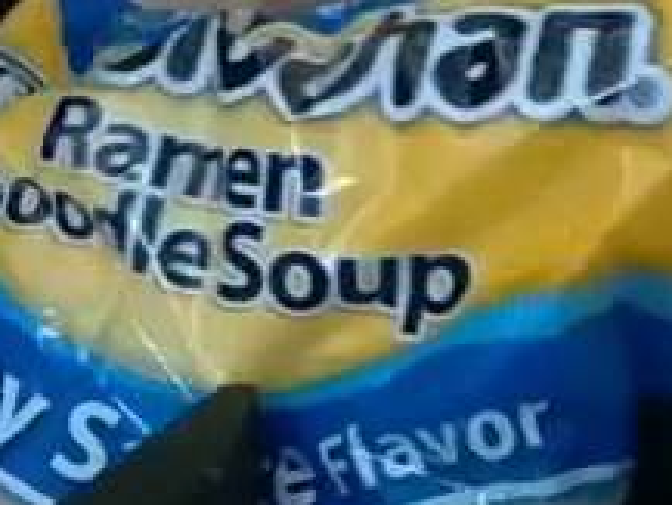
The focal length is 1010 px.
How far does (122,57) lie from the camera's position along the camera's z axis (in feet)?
0.403

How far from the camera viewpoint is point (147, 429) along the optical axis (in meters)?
0.111

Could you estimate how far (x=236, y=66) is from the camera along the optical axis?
0.113 m

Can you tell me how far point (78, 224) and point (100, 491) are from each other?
4.7cm

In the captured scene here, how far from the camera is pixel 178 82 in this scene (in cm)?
11.6

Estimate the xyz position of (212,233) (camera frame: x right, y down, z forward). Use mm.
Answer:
(-13, -2, 107)

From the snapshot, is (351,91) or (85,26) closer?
(351,91)

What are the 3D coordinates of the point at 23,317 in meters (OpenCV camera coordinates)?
(-0.038, 0.008, 0.121)

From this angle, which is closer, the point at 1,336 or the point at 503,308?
the point at 503,308

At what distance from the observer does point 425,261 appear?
0.320 feet

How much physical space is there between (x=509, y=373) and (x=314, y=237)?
2.4cm

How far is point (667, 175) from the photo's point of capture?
9.2 cm

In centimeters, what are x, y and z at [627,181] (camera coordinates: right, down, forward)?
(2.7, -0.7, 9.3)

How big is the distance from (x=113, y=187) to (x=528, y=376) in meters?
0.053

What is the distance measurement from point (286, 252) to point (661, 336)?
0.126ft

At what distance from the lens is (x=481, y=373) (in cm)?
9.5

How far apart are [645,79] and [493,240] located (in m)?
0.021

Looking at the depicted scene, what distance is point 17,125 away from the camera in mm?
125

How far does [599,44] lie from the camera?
0.095 m
